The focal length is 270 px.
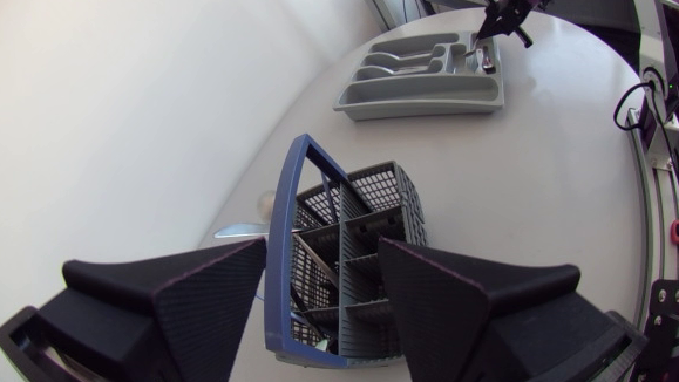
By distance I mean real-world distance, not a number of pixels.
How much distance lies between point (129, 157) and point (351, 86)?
1.833 ft

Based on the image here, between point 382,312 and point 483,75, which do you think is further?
point 483,75

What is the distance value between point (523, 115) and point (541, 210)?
0.606 feet

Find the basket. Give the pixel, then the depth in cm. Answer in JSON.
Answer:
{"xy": [355, 223], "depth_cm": 30.1}

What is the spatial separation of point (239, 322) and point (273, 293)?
84mm

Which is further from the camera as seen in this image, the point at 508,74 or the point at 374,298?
the point at 508,74

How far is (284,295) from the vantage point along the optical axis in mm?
162

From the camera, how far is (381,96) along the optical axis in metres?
0.58

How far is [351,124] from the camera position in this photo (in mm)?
596

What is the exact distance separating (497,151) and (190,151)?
0.68m

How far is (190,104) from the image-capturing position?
58.1cm

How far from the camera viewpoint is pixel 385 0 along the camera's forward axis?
734 millimetres

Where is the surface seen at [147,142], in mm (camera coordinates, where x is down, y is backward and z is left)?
(-111, -510, 460)

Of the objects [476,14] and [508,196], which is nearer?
[508,196]

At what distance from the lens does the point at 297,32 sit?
796 mm

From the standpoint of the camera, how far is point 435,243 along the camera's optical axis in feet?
1.14

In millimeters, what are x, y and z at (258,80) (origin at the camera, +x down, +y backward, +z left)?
(-332, -722, 240)

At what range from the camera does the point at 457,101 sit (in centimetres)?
41.1
